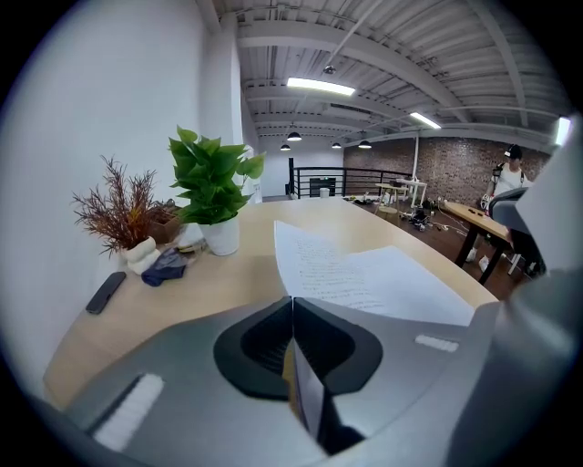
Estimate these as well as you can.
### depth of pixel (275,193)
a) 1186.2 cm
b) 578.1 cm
b

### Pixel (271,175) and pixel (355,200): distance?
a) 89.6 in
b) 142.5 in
b

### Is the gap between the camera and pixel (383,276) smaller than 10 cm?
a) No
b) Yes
a

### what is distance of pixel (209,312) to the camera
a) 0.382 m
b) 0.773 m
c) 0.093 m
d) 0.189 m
d

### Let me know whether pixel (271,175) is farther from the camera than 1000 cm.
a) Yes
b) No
b

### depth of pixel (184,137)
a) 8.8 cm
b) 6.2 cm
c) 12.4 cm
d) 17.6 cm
d

